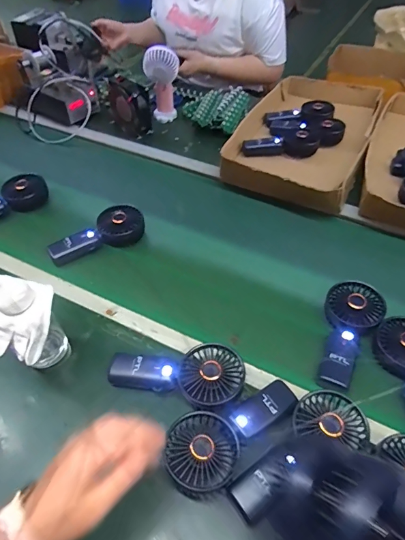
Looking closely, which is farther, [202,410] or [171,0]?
[171,0]

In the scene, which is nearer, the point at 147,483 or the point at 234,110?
the point at 147,483

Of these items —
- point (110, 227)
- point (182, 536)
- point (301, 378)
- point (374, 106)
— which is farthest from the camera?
point (374, 106)

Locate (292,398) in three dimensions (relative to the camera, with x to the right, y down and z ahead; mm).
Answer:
(114, 163, 491)

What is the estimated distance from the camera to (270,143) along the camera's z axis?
2.988ft

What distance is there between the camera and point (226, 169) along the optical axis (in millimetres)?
840

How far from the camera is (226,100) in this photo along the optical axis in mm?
1002

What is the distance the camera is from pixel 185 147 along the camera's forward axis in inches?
37.03

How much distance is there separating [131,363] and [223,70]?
1021 millimetres

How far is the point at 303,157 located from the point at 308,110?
0.593ft

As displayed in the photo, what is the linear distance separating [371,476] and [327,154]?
0.804 m

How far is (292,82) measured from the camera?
112.1 cm

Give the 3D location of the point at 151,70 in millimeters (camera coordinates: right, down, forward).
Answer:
(-124, -487, 946)

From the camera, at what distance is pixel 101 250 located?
0.720 metres

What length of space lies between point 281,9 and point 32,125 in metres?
0.750

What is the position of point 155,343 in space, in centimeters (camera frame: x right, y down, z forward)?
(-7.0, 10.9, 57.4)

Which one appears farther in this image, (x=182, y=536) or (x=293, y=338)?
(x=293, y=338)

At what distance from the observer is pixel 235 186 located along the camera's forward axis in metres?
0.839

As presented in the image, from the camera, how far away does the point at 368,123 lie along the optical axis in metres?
0.932

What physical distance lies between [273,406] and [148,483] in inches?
7.47

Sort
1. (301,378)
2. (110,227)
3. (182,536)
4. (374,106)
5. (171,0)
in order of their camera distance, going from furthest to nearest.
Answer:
(171,0), (374,106), (110,227), (301,378), (182,536)

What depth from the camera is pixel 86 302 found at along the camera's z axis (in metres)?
0.635
